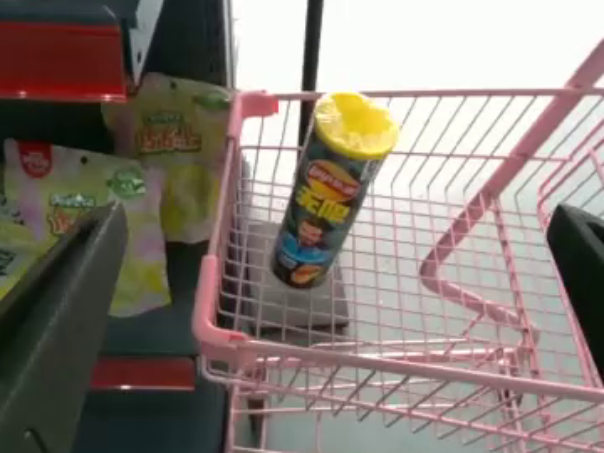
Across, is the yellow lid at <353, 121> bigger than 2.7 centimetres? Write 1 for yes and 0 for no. 1
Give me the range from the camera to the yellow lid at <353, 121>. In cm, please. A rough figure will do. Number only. 43
